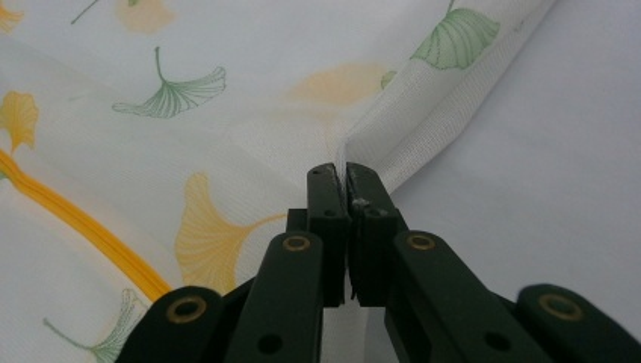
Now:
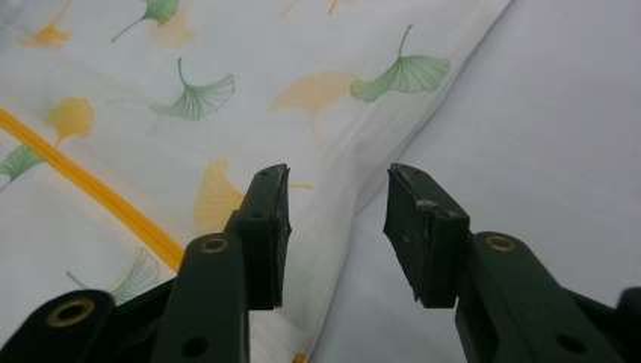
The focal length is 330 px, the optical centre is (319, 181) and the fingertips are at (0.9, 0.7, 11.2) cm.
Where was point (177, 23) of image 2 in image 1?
[152, 1]
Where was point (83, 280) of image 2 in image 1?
[64, 329]
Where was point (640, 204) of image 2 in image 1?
out of view
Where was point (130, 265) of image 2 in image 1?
[118, 311]
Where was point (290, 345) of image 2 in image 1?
out of view
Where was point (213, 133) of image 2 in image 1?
[194, 138]
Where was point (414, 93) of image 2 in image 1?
[446, 69]
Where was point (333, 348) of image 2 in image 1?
out of view
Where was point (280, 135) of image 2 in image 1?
[275, 139]
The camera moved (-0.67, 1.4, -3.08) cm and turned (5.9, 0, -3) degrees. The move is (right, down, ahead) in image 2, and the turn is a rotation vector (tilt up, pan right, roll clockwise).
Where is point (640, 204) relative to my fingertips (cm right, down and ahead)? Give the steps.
Match in image 1: out of view, so can't triangulate
Depth by eye ≈ 13.1 cm
Right of the camera = (x - centre x) × depth / focal length = (640 - 319) × 13.1 / 330 = 12.7 cm
Down from the camera = (y - centre y) × depth / focal length = (204 - 181) × 13.1 / 330 = 0.9 cm
Offset = (right, down, depth) - fingertips = (12.7, 0.9, 13.1) - (0.9, 0.7, 11.2) = (11.8, 0.2, 1.9) cm
Would the fingertips close on that exact spot? no
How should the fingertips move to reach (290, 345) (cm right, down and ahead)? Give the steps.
Match in image 1: out of view, so can't triangulate
Depth by eye ≈ 14.2 cm
Right of the camera = (x - centre x) × depth / focal length = (290 - 319) × 14.2 / 330 = -1.2 cm
Down from the camera = (y - centre y) × depth / focal length = (345 - 181) × 14.2 / 330 = 7.1 cm
Offset = (right, down, depth) - fingertips = (-1.2, 7.1, 14.2) - (0.9, 0.7, 11.2) = (-2.1, 6.4, 3.0) cm
Would the fingertips close on that exact spot? no
